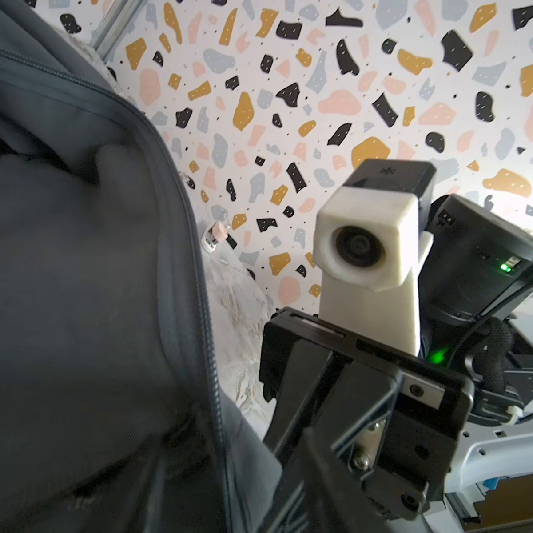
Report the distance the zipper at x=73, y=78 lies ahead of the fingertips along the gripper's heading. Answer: 16.0 centimetres.
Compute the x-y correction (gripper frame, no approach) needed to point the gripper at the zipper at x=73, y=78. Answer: Left by 9.6 centimetres / up by 11.0 centimetres.
